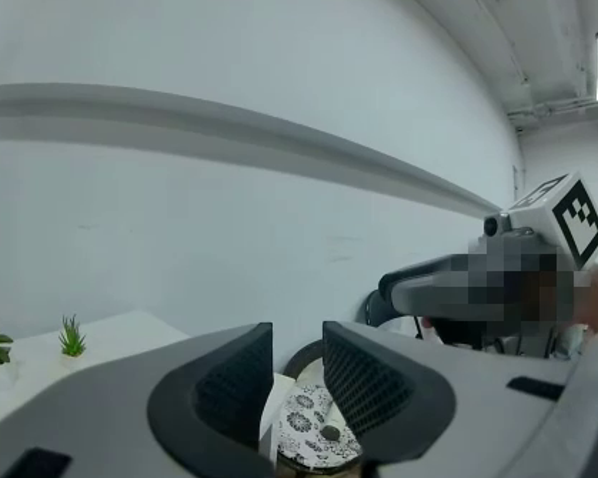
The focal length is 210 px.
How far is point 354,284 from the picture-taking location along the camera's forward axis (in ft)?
3.60

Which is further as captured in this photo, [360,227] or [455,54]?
[455,54]

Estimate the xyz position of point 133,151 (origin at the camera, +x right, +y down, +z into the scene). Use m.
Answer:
(-0.567, -0.289, 0.593)

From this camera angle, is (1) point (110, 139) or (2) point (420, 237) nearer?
(1) point (110, 139)

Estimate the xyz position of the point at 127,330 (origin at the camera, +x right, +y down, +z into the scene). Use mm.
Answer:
(-502, 279, 518)

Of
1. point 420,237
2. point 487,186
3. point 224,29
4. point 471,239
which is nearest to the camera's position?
point 224,29

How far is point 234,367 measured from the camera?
7.3 cm

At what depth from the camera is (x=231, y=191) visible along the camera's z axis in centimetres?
76.8

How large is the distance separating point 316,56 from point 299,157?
444 millimetres

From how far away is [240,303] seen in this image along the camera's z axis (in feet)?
2.71

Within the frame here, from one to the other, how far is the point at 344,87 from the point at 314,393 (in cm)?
132.9

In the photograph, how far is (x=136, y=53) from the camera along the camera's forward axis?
1.398 ft

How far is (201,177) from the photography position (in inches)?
28.07

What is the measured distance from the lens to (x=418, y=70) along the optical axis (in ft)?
3.48

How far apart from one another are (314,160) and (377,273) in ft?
2.33

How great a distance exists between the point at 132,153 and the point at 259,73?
0.52 meters

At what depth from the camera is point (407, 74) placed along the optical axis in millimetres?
997

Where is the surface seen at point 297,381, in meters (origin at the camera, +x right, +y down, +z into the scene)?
(-0.006, 0.649, 0.889)

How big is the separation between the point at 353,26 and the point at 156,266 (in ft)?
4.68

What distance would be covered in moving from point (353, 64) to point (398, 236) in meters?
0.97

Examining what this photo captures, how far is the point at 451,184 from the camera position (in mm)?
1305

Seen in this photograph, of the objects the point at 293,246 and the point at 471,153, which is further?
the point at 471,153

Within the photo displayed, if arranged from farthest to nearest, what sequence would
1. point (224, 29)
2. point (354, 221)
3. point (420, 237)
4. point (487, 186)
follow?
point (487, 186), point (420, 237), point (354, 221), point (224, 29)
